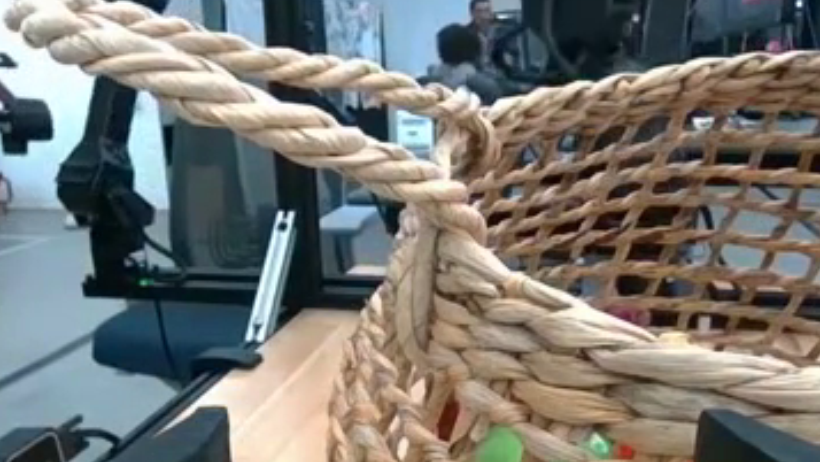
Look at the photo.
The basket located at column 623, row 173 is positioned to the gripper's right.
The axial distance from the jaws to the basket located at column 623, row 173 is 27.7 centimetres.
